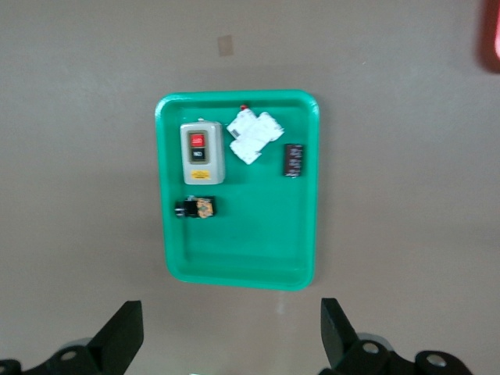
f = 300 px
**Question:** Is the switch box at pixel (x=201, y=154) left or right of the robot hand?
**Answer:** Left.

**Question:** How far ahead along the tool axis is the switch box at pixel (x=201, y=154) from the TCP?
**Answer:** Roughly 31.3 centimetres ahead of the tips.

